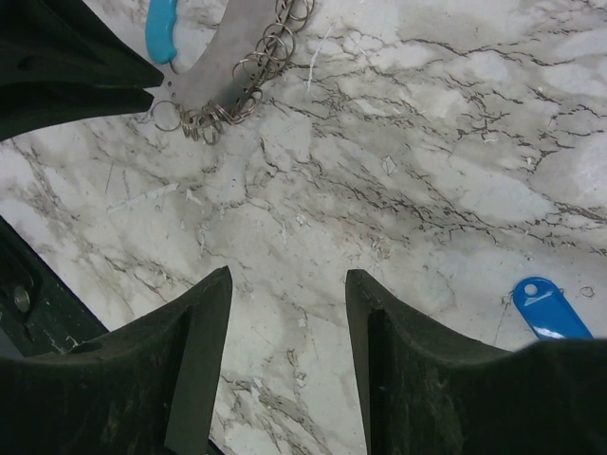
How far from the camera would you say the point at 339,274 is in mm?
247

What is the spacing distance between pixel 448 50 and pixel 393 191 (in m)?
0.082

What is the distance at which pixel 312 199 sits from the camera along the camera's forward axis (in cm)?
24.9

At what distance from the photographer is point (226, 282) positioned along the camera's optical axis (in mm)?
142

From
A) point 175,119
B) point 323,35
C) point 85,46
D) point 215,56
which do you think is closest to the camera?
point 85,46

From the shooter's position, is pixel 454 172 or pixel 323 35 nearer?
pixel 454 172

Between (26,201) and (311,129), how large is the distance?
351 mm

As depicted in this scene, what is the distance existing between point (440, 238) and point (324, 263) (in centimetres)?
7.6

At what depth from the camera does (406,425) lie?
0.070m

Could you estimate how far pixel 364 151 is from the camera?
0.229 metres

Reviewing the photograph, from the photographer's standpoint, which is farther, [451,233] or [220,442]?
[220,442]

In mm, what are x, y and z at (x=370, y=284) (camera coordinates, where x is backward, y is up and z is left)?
(-122, -18, -21)

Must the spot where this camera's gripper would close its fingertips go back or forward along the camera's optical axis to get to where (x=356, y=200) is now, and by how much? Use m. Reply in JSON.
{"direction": "forward", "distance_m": 0.086}

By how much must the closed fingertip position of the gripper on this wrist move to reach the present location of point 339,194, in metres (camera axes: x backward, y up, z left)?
(-0.091, 0.040, -0.028)

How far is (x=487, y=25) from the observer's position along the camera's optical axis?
0.629 ft

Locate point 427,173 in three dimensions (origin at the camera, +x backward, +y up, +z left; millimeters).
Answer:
(-214, 32, -70)

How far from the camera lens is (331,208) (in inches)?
9.60

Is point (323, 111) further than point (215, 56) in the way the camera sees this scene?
No

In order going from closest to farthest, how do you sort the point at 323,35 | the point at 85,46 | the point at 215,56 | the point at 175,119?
the point at 85,46, the point at 323,35, the point at 215,56, the point at 175,119

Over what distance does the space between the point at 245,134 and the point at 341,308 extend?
0.139m

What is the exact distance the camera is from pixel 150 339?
0.078m

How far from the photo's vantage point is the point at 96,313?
1.221 ft

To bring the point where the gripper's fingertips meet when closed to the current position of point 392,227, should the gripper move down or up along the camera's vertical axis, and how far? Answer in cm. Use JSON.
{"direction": "up", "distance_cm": 2.0}

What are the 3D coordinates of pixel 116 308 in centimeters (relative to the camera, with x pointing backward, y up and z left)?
(-35.7, -7.6, 18.2)

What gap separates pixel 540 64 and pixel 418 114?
62 millimetres

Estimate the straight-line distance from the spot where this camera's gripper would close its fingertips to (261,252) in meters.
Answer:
0.126

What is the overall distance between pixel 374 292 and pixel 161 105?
25.8 centimetres
